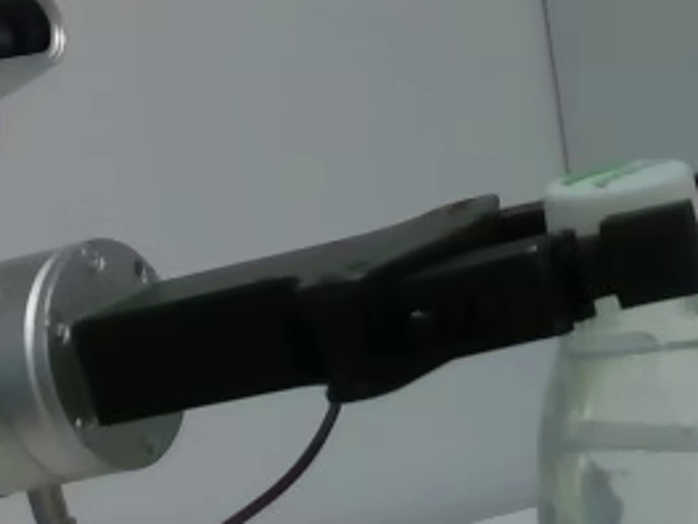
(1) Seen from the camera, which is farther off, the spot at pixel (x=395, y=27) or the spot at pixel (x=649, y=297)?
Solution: The spot at pixel (x=395, y=27)
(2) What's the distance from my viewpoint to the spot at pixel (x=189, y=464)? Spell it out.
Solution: Eighty-four centimetres
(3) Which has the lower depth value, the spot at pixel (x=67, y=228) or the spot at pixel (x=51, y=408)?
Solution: The spot at pixel (x=51, y=408)
